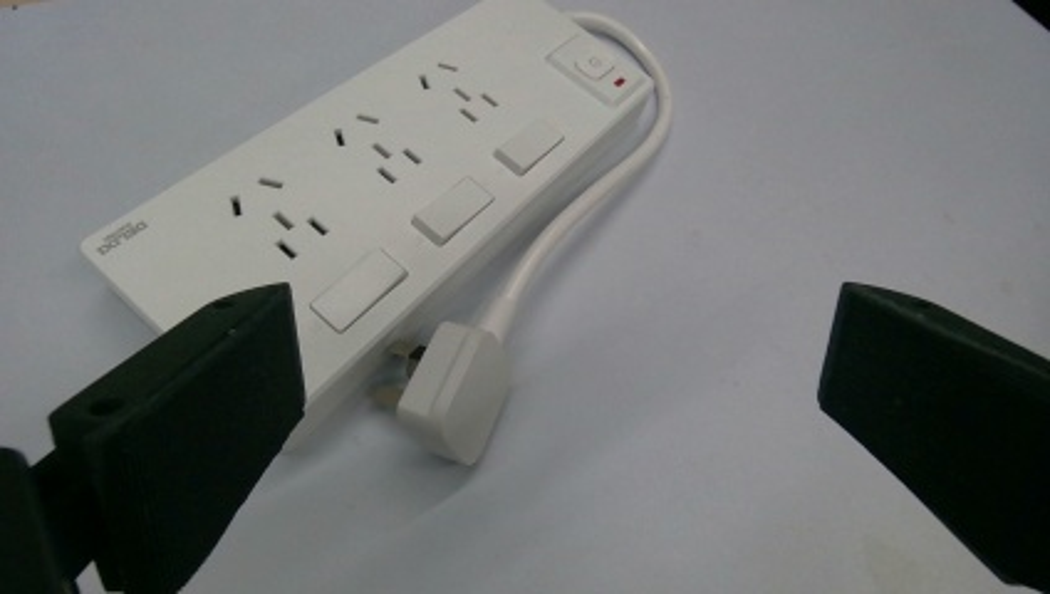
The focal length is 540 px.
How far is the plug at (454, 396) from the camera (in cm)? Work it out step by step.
Actual size ≈ 3.8 cm
Endpoints: (428, 449), (487, 332)
Apparent size = √((487 − 428)² + (449 − 332)²) = 131 px
Distance = focal length × actual size / apparent size = 540 × 3.8 / 131 = 15.7 cm
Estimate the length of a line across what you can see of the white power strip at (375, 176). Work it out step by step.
Actual size ≈ 8.8 cm
Endpoints: (310, 105), (469, 279)
Apparent size = √((469 − 310)² + (279 − 105)²) = 236 px
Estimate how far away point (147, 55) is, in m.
0.221
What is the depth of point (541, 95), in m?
0.222
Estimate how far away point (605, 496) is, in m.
0.179
